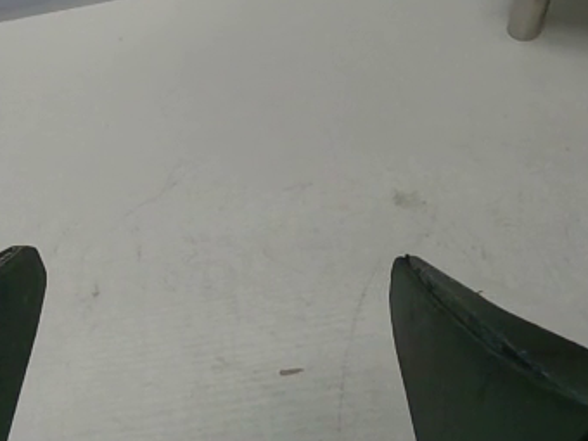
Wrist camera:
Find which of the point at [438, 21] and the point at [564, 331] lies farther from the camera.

The point at [438, 21].

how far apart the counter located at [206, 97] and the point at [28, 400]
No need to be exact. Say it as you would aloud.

Two hundred thirty-six millimetres.

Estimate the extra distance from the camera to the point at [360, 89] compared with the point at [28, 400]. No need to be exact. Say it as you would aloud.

One hundred twenty millimetres.

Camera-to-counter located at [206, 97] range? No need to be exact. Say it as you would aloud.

Four hundred eighty-one millimetres.

